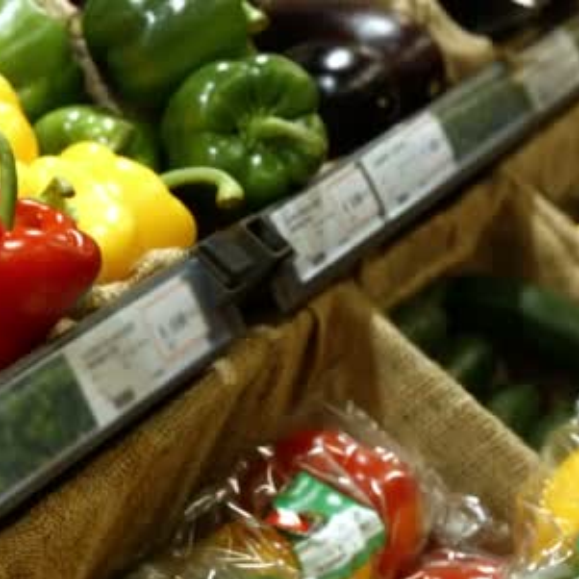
Width-wise, the green bell pepper at pixel x=249, y=125 comes in at 80 millimetres.
Side to side, the width of the green sticker on pepper at pixel x=327, y=531 is about 48 millimetres.
From the green bell pepper at pixel x=249, y=125 to the green sticker on pepper at pixel x=327, y=531 it is 215 millimetres.
